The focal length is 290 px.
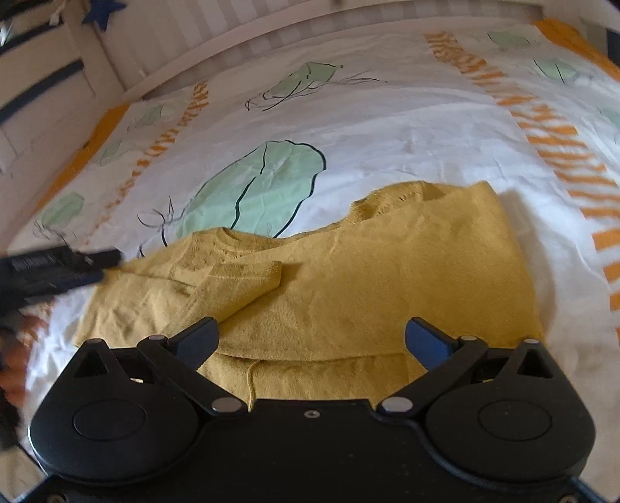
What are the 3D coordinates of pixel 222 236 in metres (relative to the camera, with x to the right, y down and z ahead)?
(-0.102, -0.022, 0.313)

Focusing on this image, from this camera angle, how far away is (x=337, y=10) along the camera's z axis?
66.2 centimetres

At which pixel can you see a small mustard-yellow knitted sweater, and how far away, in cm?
(349, 279), 20.7 cm

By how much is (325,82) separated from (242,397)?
622mm

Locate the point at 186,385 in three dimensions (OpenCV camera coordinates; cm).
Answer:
(-3.2, 3.3, 6.2)

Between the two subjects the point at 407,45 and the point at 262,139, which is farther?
the point at 407,45

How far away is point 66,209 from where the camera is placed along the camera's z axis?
540mm

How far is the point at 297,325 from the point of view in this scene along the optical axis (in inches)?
7.74

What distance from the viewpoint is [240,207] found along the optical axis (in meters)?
0.335

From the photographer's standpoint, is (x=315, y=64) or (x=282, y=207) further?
(x=315, y=64)

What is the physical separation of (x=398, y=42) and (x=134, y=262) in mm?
839

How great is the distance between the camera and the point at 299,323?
0.646ft

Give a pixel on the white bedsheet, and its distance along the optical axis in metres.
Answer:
(388, 128), 0.340 metres

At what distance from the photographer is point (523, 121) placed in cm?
26.7

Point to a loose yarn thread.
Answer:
(250, 382)

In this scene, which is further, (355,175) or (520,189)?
(355,175)

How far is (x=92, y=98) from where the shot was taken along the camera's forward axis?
0.805 metres

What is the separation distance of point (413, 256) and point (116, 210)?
577 mm

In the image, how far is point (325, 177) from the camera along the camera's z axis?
309mm

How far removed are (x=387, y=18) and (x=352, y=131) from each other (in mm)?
699
